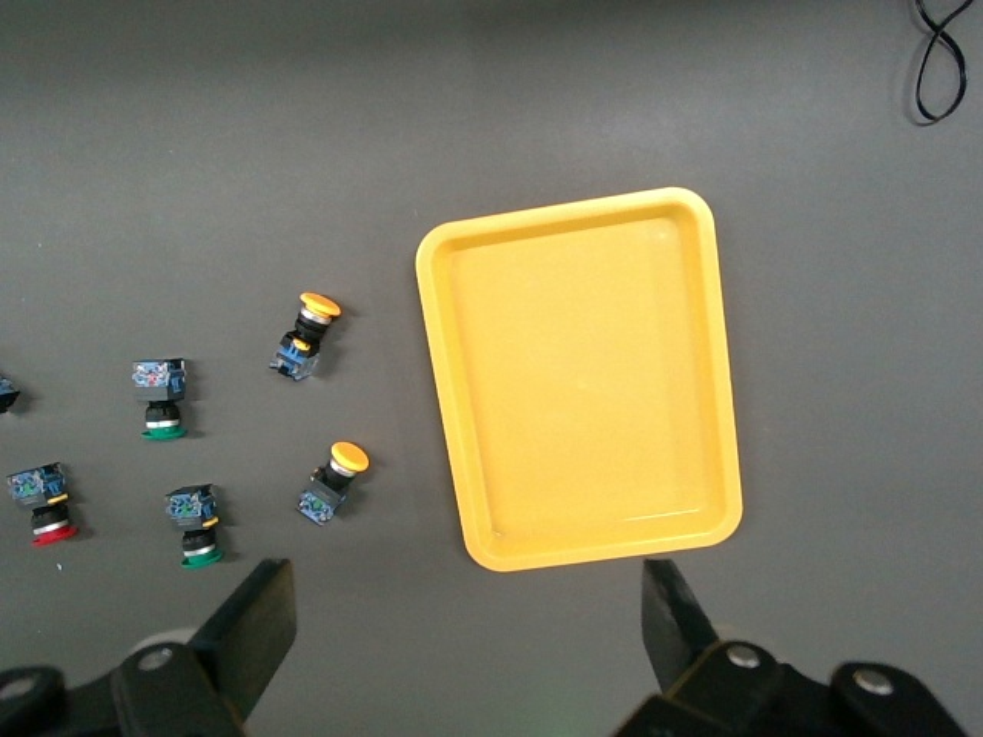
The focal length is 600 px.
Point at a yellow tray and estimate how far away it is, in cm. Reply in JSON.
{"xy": [578, 378], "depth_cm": 56.7}
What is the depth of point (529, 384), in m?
0.571
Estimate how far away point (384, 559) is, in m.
0.613
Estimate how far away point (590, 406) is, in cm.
57.1
